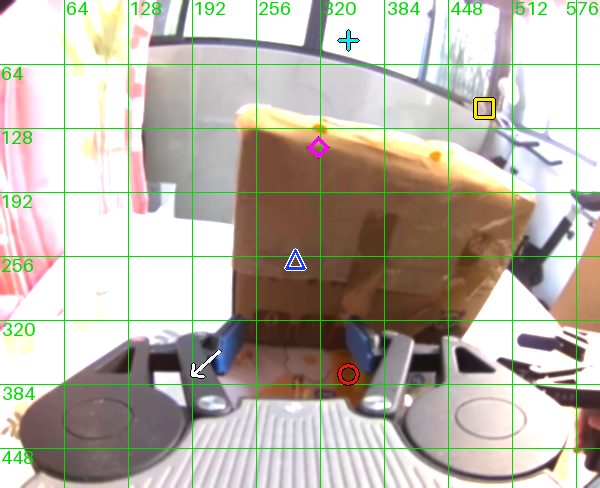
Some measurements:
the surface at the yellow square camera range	144.9 cm
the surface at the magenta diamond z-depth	18.0 cm
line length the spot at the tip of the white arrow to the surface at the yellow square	223.1 cm
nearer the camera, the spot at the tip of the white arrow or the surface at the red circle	the spot at the tip of the white arrow
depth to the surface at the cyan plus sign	124.1 cm
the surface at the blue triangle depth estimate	23.1 cm
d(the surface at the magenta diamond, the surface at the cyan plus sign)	159.6 cm
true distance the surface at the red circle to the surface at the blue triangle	12.9 cm
